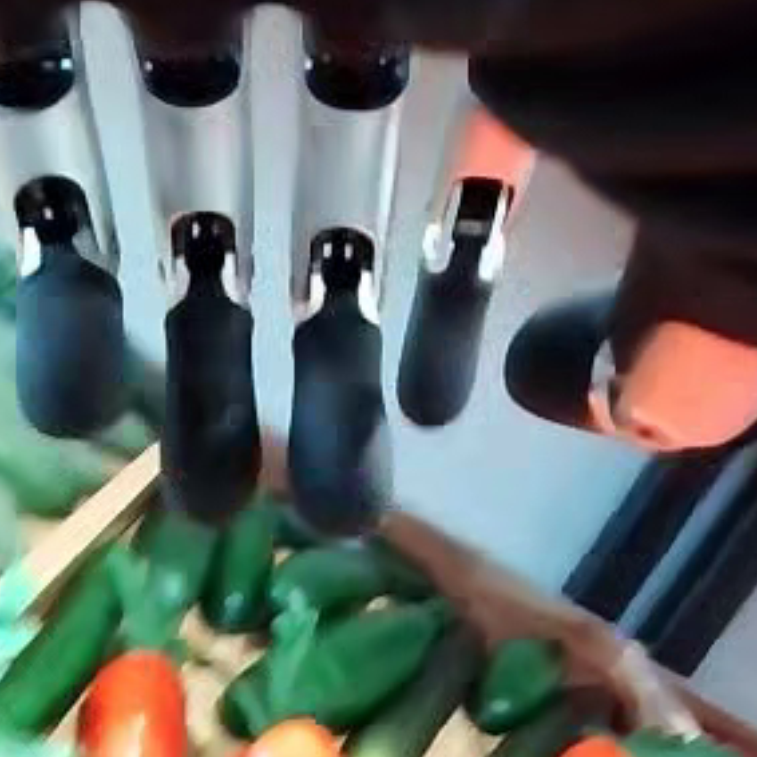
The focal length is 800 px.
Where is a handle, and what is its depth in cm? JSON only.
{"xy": [341, 450], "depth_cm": 13.4}
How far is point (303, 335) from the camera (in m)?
0.13
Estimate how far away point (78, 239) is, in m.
0.13
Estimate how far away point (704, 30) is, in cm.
5.6
